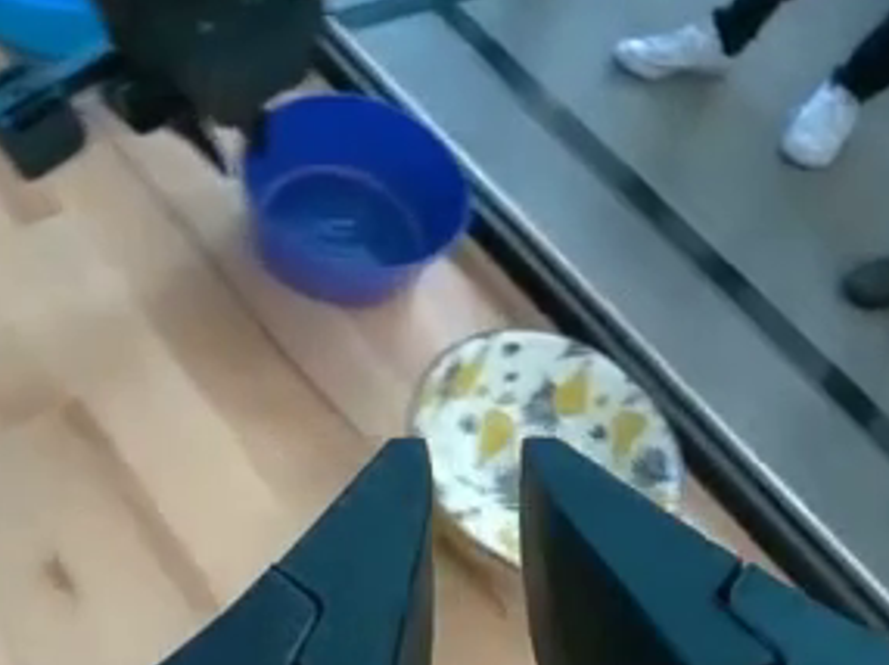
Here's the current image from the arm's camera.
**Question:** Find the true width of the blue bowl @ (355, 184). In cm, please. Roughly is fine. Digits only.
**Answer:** 12

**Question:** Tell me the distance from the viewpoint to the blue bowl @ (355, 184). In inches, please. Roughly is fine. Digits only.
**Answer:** 22

